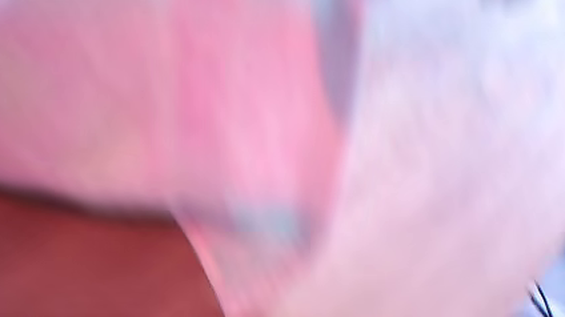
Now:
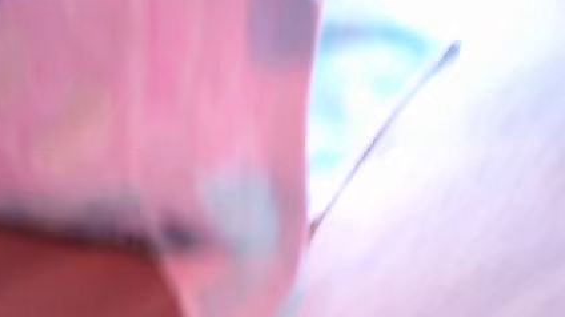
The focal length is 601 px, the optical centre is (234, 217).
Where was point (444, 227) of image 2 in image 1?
[394, 178]
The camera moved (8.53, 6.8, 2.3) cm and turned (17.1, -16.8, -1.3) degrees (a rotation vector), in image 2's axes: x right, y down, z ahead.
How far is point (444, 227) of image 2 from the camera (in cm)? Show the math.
Same point in image 1: (394, 178)
Lens distortion: small
Corrected for the turn = (394, 178) rotated by (-17.1, 16.8, 1.3) degrees = (614, 375)
Disparity in x = 614 - 444 = 170 px
Pixels from centre = 614 - 234 = 380 px
Depth = (focal length × move right - pixels from centre × move ahead) / disparity = (601 × 8.53 - 380 × 2.3) / 170 = (5126.53 - 874) / 170 = 4252.53 / 170 = 25.0 cm
